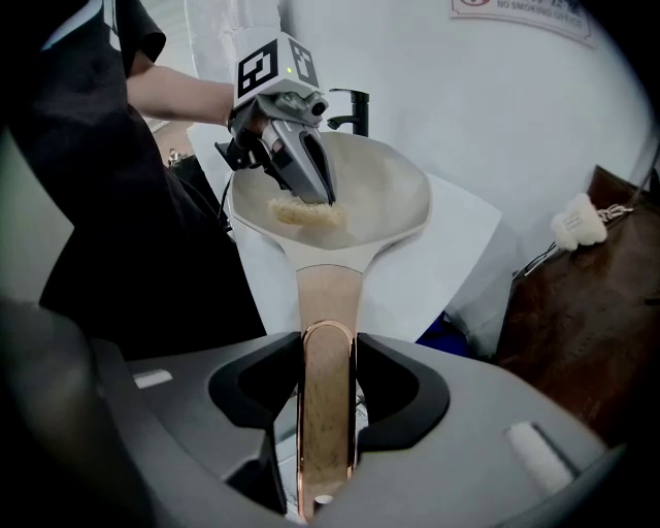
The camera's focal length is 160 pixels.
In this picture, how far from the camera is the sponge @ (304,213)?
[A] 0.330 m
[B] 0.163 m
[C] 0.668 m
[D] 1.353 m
[B]

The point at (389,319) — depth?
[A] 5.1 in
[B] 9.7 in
[A]

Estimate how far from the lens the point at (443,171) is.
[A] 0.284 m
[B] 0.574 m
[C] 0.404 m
[A]

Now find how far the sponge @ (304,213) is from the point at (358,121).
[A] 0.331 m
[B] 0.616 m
[A]

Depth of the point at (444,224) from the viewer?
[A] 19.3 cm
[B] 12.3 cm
[A]

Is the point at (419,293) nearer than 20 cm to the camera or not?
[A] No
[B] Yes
[B]

